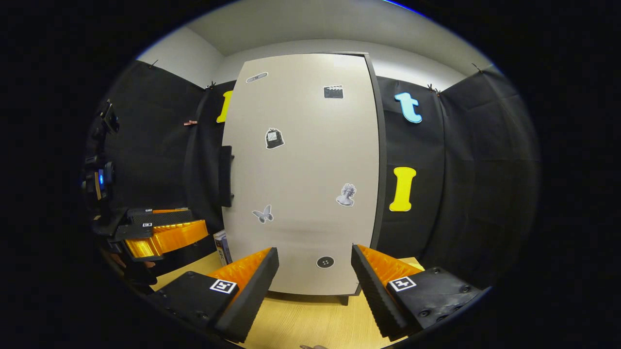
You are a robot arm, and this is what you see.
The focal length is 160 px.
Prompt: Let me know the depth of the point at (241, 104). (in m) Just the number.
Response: 0.364

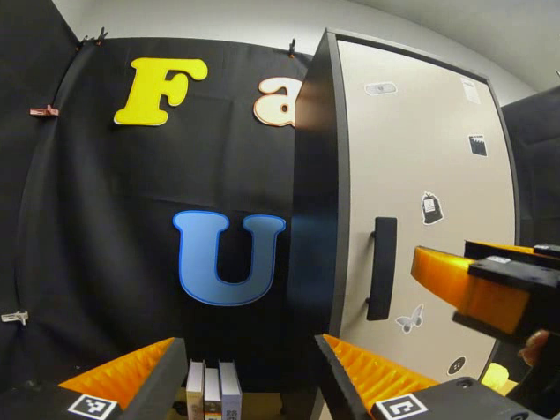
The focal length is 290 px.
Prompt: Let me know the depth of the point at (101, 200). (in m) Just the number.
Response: 0.680

